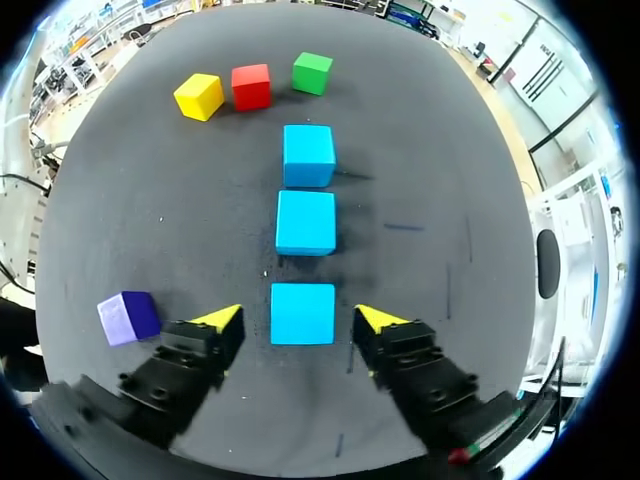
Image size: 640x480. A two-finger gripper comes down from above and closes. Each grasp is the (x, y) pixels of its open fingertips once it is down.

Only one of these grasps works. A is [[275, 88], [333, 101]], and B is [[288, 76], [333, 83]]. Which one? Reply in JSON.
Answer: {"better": "B", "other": "slips"}

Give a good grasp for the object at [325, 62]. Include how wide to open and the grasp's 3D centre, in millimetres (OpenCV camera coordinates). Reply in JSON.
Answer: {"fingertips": [[285, 73], [338, 86]], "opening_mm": 54, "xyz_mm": [6, -148, 164]}

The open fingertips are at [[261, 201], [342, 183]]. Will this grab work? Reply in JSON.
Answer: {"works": false, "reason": "blocked"}

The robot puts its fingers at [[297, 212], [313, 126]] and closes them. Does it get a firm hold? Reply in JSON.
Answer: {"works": false, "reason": "blocked"}

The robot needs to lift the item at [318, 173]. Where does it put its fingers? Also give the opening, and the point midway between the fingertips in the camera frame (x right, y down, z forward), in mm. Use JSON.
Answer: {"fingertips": [[267, 162], [341, 164]], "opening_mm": 51, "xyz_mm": [-1, -48, 138]}

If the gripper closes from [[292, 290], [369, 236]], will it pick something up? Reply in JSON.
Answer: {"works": false, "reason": "slips"}

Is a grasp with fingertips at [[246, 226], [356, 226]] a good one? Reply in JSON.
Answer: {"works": true}

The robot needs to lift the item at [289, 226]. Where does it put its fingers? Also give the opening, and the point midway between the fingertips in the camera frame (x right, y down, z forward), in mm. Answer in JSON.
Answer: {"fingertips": [[259, 228], [344, 231]], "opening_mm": 52, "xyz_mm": [-2, -2, 127]}

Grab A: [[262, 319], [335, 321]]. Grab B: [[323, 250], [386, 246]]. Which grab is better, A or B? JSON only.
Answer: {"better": "A", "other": "misses"}

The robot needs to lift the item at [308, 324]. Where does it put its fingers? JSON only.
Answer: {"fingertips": [[255, 309], [343, 309]]}

